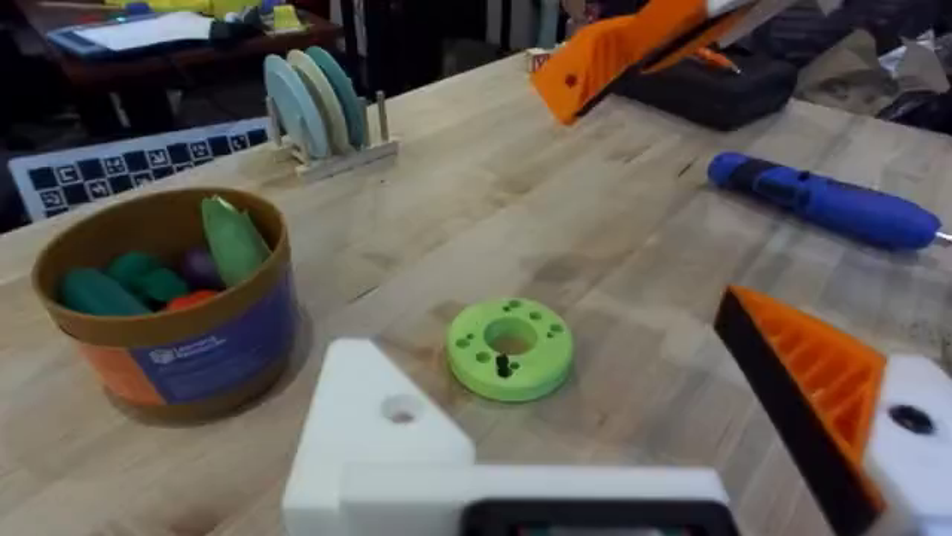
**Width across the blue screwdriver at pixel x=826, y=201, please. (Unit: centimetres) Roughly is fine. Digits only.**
5

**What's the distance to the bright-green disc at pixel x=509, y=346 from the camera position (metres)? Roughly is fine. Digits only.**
0.39

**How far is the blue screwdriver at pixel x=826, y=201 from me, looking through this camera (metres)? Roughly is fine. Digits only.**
0.51

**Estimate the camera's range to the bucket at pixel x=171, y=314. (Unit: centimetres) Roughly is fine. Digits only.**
28

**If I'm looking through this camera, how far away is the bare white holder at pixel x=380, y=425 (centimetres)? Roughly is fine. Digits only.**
11

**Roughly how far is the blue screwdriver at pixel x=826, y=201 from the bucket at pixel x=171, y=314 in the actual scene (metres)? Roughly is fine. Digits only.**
0.55

